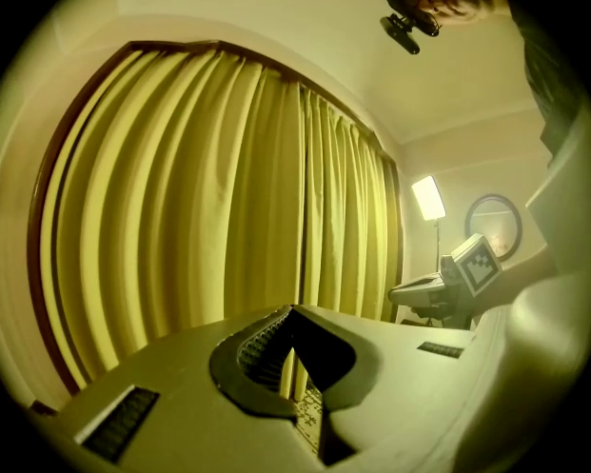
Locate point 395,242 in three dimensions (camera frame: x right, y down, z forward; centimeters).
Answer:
(110.2, 6.6, 140.6)

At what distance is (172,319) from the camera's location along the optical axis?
1.325 feet

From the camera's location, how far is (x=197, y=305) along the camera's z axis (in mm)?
431

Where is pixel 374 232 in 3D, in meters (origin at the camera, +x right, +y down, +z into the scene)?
(0.731, -0.034, 1.235)

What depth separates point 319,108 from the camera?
3.071 feet

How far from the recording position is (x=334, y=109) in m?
1.056

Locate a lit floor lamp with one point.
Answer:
(428, 196)

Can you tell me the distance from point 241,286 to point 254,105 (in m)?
0.998

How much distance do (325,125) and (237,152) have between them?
32.70 inches

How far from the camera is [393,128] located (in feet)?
4.769

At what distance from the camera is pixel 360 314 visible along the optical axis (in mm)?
1040

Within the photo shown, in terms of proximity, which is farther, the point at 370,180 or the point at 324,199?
the point at 370,180

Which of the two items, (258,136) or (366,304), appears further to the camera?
(366,304)

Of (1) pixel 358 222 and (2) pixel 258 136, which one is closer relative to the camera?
(2) pixel 258 136

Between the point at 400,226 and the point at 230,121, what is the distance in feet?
5.739

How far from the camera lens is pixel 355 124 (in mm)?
1163

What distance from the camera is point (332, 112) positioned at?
1060 mm

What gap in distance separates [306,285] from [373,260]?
79.2 centimetres

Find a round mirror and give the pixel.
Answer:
(493, 226)
